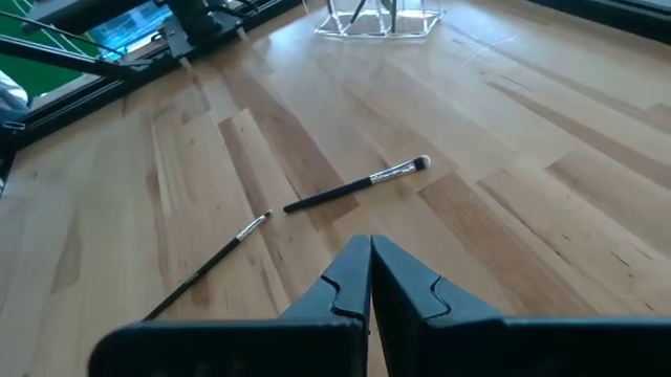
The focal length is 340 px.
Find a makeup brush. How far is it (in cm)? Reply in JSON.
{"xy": [415, 165], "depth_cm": 30.4}
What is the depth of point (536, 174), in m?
0.271
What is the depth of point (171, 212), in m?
0.357
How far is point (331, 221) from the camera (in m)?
0.296
